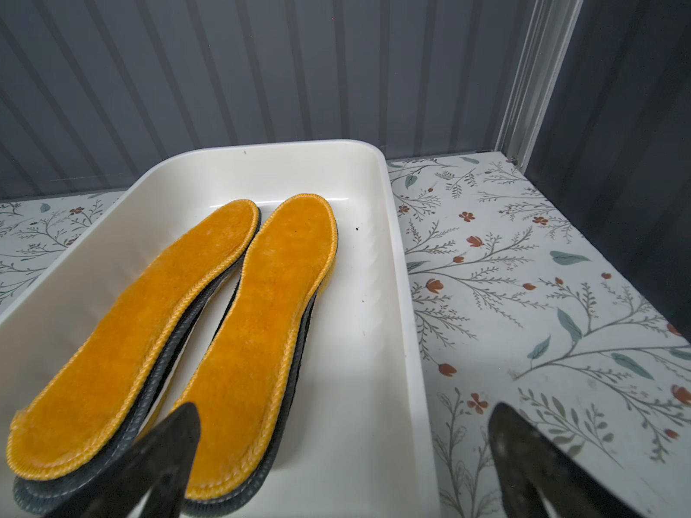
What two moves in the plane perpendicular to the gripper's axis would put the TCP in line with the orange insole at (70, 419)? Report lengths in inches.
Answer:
In gripper coordinates, pointing the fingers straight at the orange insole at (70, 419) calls for a shift of 6.2 in left and 2.5 in down.
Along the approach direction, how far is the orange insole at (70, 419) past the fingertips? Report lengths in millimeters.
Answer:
Looks like 44 mm.
